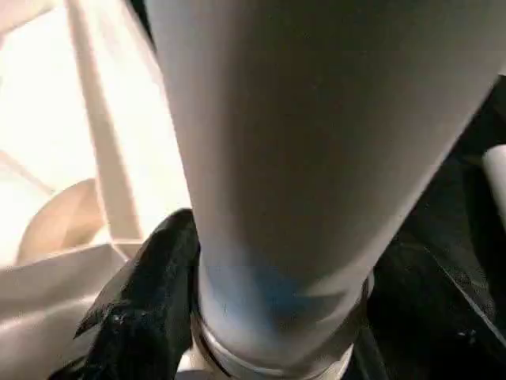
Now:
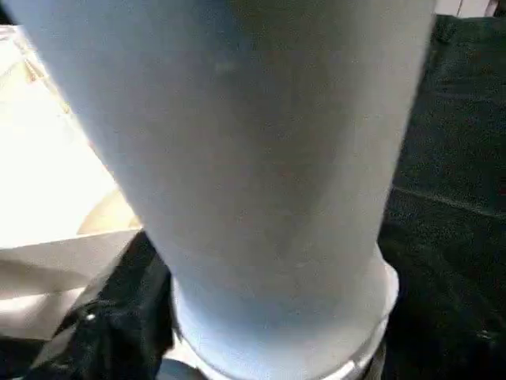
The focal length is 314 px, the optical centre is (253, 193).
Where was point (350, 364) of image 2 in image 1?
out of view
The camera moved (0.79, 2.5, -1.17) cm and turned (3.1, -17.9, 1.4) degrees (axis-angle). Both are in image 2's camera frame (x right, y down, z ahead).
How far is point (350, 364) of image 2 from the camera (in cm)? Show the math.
Match in image 1: out of view, so can't triangulate
Depth by eye ≈ 7.0 cm
